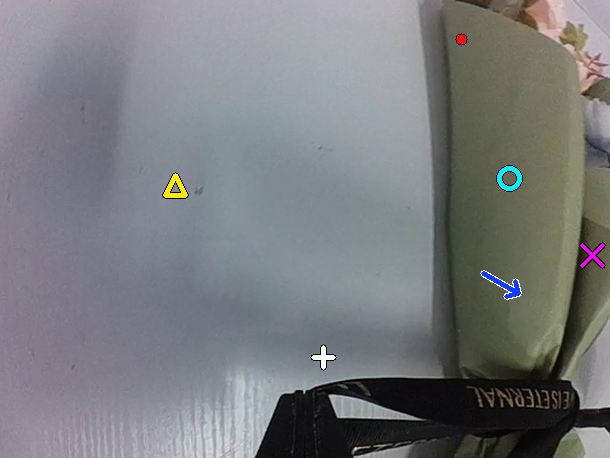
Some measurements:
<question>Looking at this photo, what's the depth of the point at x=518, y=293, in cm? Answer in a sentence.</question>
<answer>The distance between the lens and the point at x=518, y=293 is 16 cm.</answer>
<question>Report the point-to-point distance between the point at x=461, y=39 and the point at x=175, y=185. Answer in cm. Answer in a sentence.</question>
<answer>In the real scene, the point at x=461, y=39 and the point at x=175, y=185 are separated by 18 cm, point to point.</answer>
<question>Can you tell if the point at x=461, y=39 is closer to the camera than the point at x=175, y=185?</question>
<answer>no</answer>
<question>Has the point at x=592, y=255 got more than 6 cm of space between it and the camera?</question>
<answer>yes</answer>
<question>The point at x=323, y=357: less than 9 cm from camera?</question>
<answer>no</answer>
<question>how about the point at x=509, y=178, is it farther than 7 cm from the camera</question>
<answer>yes</answer>
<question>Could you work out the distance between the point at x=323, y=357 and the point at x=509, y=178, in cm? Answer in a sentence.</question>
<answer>The distance separating the point at x=323, y=357 and the point at x=509, y=178 is roughly 13 cm.</answer>
